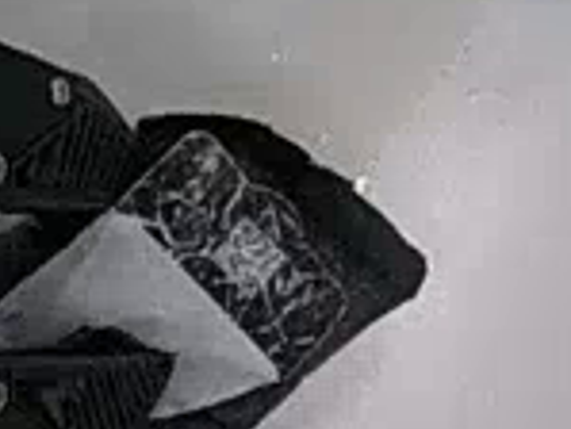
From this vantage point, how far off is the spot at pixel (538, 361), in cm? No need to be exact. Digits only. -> 26
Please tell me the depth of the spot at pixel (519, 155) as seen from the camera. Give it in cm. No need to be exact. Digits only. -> 27
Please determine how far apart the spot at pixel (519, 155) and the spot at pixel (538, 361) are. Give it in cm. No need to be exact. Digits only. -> 7
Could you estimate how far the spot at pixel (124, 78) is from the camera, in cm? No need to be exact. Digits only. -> 22
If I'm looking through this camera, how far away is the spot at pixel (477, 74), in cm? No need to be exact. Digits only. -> 26
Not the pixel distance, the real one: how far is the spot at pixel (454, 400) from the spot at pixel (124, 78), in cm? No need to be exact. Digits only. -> 13
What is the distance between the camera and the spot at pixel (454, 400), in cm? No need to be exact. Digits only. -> 25
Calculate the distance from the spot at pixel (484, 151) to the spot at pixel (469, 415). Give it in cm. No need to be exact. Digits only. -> 8
